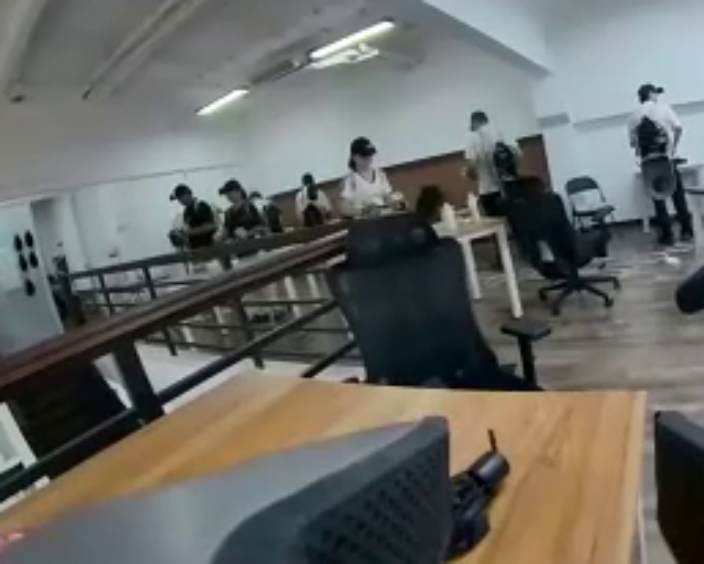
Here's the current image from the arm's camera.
The umbrella at [475, 488] has a depth from the camera of 0.44 m.
Pixel [302, 39] sits 4.90 m from the camera.
Pixel [699, 135] and pixel [683, 349] differ in depth, and the closer of them is pixel [683, 349].
Between pixel [560, 9] and pixel [382, 283], the object deeper in the scene is pixel [560, 9].
Along the camera's viewing axis, pixel [524, 45] is 3.21 m out.
A string stretched from pixel [524, 45] to the umbrella at [475, 488] would measure 3.92 m.
Pixel [508, 250] lies at roughly 2.74 m from the camera.
